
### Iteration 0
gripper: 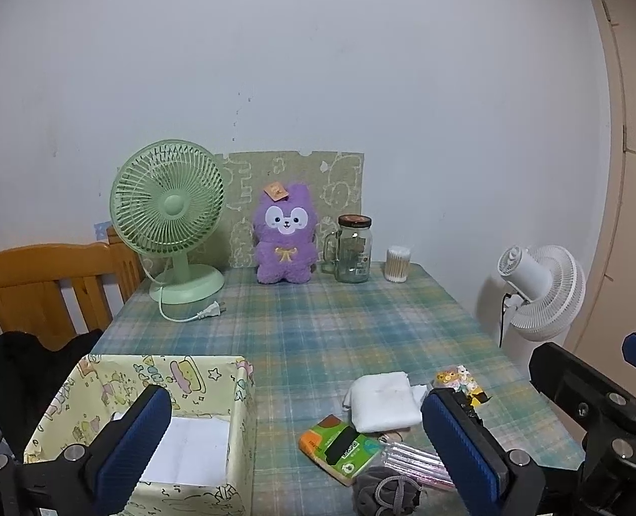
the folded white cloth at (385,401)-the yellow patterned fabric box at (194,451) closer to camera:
the yellow patterned fabric box
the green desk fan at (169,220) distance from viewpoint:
49cm

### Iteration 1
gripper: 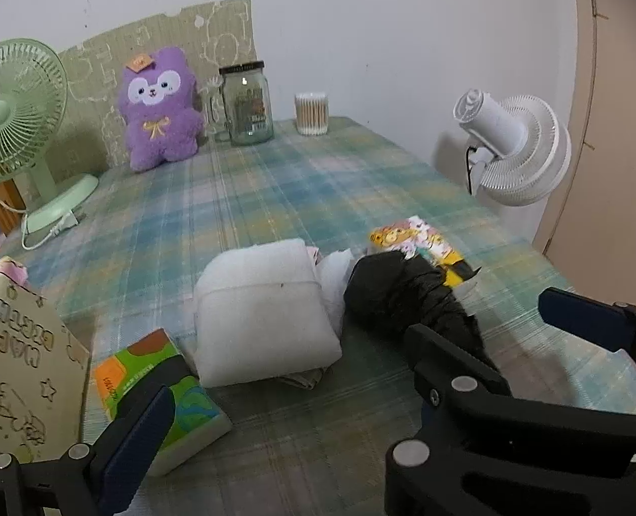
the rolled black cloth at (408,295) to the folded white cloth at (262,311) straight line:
8cm

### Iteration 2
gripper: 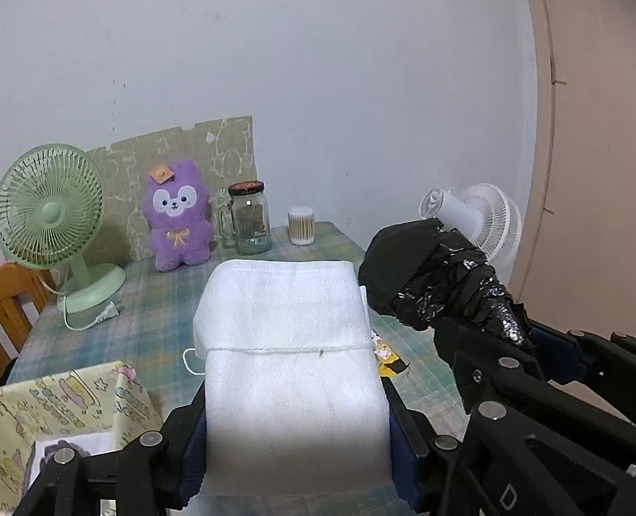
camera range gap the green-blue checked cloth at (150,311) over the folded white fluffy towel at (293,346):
37cm
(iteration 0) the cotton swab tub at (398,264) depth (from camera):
70cm
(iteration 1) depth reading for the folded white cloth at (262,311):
15cm

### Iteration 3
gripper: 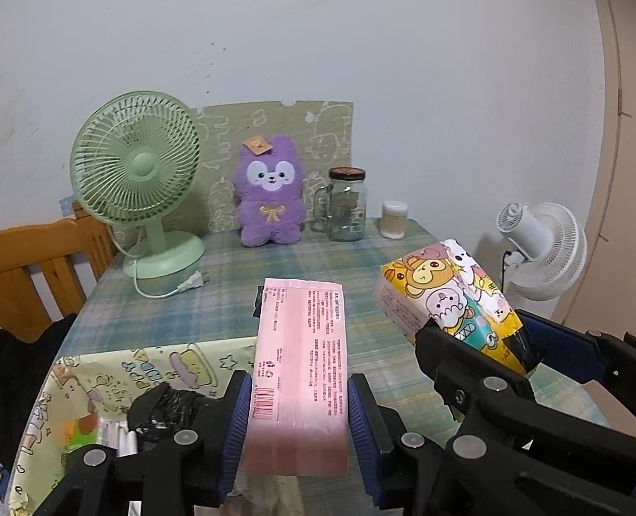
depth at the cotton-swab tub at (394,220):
64cm
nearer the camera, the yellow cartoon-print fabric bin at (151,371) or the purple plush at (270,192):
the yellow cartoon-print fabric bin
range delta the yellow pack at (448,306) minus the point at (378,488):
5cm

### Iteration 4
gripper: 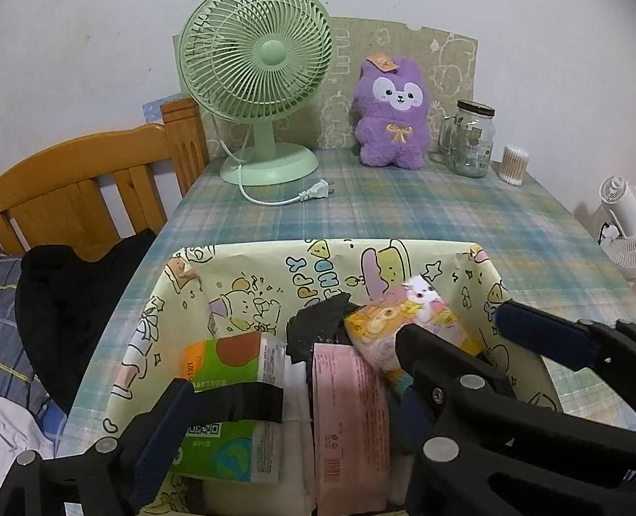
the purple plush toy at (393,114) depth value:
49cm
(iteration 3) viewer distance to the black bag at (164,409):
20cm
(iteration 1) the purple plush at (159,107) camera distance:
41cm
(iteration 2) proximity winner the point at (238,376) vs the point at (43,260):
the point at (238,376)
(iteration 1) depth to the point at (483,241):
26cm
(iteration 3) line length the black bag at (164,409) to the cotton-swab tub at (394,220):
56cm
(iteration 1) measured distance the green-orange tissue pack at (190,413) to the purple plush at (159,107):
47cm
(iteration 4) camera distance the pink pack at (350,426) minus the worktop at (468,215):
-28cm
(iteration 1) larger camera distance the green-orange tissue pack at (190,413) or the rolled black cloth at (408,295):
the rolled black cloth
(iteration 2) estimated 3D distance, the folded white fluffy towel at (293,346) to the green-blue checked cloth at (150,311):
46cm
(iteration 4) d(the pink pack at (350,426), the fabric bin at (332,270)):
9cm
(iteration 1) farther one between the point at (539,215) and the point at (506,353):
the point at (539,215)
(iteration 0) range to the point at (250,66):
61cm
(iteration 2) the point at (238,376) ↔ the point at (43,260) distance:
53cm
